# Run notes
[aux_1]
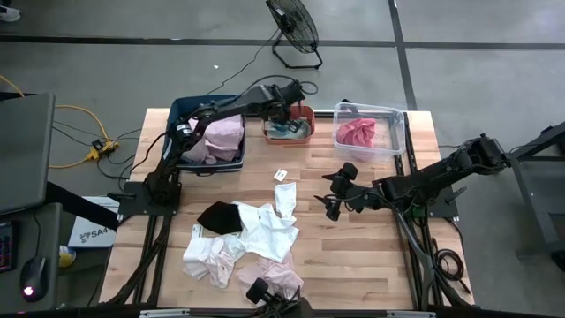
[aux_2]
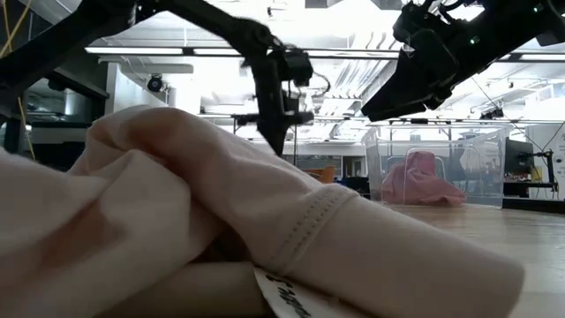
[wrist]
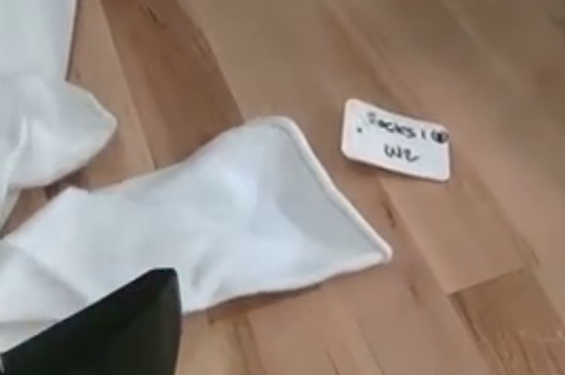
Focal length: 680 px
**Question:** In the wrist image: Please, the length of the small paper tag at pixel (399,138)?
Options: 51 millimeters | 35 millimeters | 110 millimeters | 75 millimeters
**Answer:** 51 millimeters

